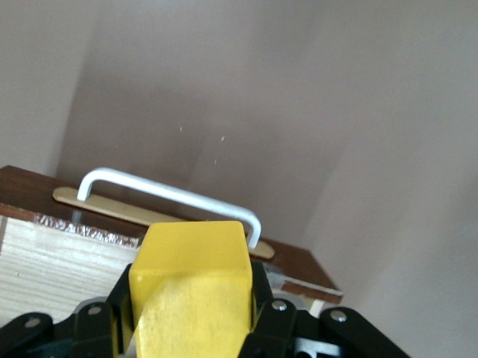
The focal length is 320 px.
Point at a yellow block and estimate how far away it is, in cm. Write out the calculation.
Position in the image: (191, 273)
Endpoints: (130, 289), (251, 289)
Size in pixels = 251 − 130 = 121 px
True size ≈ 4.9 cm
Depth = focal length × true size / size in pixels = 320 × 4.9 / 121 = 13.0 cm
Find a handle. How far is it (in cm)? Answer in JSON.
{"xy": [139, 184], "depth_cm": 27.4}
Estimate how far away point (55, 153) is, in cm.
40.8
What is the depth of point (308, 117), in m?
0.420
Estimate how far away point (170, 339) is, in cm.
13.4
